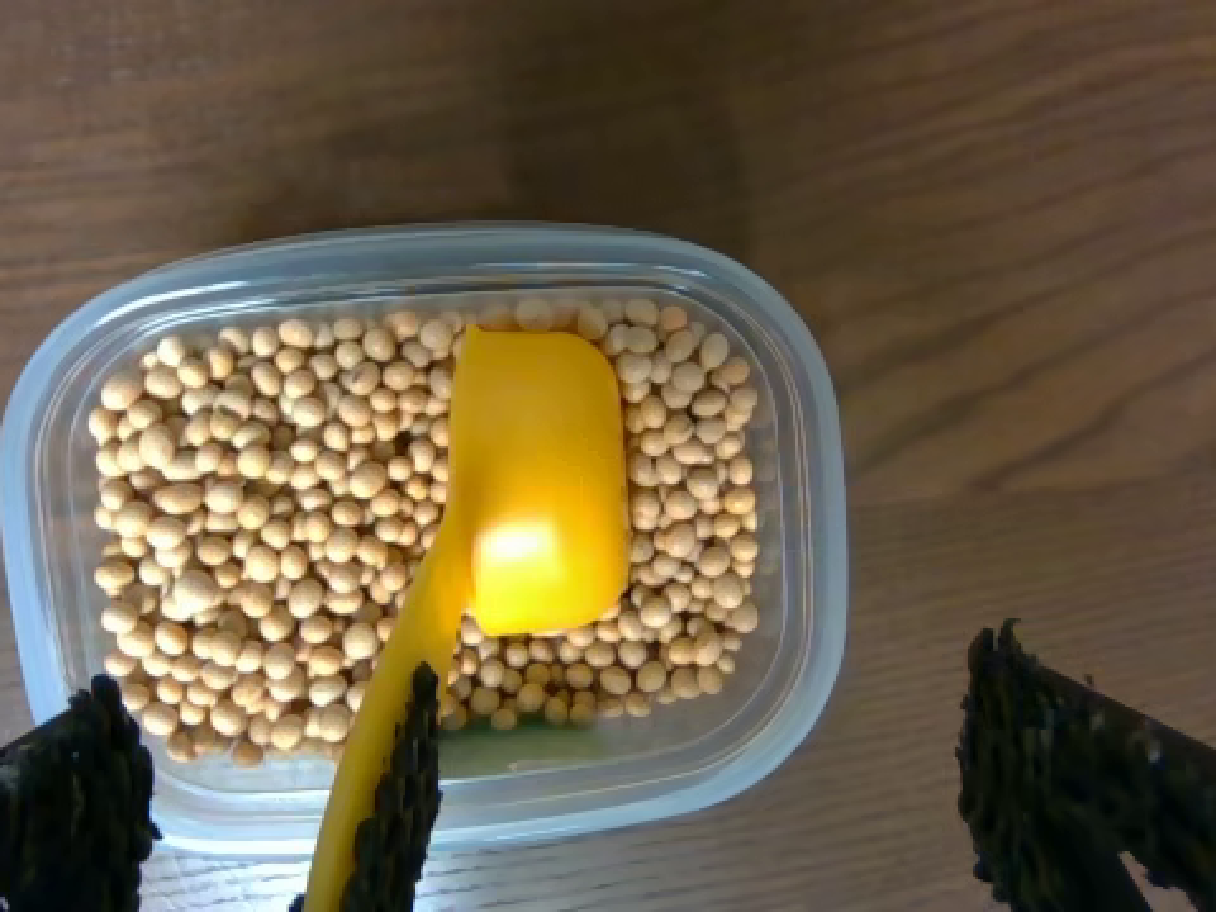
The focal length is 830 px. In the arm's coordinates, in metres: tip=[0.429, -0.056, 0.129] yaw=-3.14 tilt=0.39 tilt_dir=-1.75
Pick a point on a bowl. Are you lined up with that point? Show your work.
Bowl: pixel (540, 784)
Going straight down, the gripper lands at: (506, 619)
Gap right in the picture ≈ 0.008 m
Gap up in the picture ≈ -0.036 m
Picture right, in the arm's axes = (cos(yaw), sin(yaw)) = (cos(-3.14), sin(-3.14)) = (-1.000, -0.002)
Picture up, in the arm's axes = (-sin(yaw), cos(yaw)) = (0.002, -1.000)
Move = gap right · picture right + gap up · picture up = 0.008 · (-1.000, -0.002) + (-0.036) · (0.002, -1.000) = (-0.008, 0.036) m
Goal = tip + move = (0.429, -0.056) + (-0.008, 0.036) = (0.421, -0.020) m
Distance to move = √((-0.008)² + 0.036²) = 0.037 m
Lined up (within 0.02 m)? 0.037 ≥ 0.02, so no
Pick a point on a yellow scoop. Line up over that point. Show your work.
Yellow scoop: pixel (523, 566)
Going straight down, the gripper lands at: (506, 619)
Gap right in the picture ≈ 0.003 m
Gap up in the picture ≈ 0.011 m
Picture right, in the arm's axes = (cos(yaw), sin(yaw)) = (cos(-3.14), sin(-3.14)) = (-1.000, -0.002)
Picture up, in the arm's axes = (-sin(yaw), cos(yaw)) = (0.002, -1.000)
Move = gap right · picture right + gap up · picture up = 0.003 · (-1.000, -0.002) + 0.011 · (0.002, -1.000) = (-0.003, -0.011) m
Goal = tip + move = (0.429, -0.056) + (-0.003, -0.011) = (0.426, -0.067) m
Distance to move = √((-0.003)² + (-0.011)²) = 0.011 m
Already lined up (within 0.02 m)? 0.011 < 0.02, so yes
